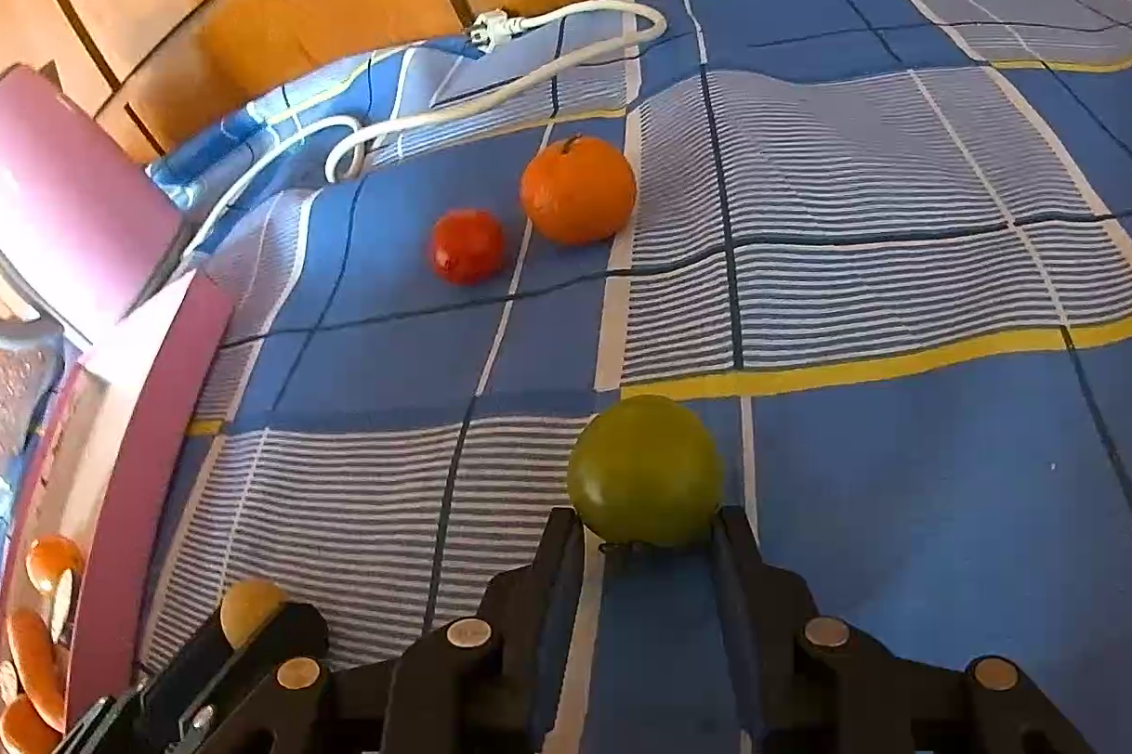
<question>To touch the orange at (577, 190), would the camera have to travel farther than the green fruit at (645, 462) is from it?</question>
<answer>Yes</answer>
<question>A graduated filter darkens the photo progressively toward its top edge. Which of the red tomato at (464, 236) or the green fruit at (645, 462) gets darkened more?</question>
<answer>The red tomato</answer>
<question>Which side of the red tomato at (464, 236) needs a block so the green fruit at (645, 462) can't slide sideways into it, right or left, from the camera's view?</question>
<answer>Right</answer>
<question>Seen from the camera, does reaching the red tomato at (464, 236) from its left put the hand between the green fruit at (645, 462) and the red tomato at (464, 236)?</question>
<answer>No</answer>
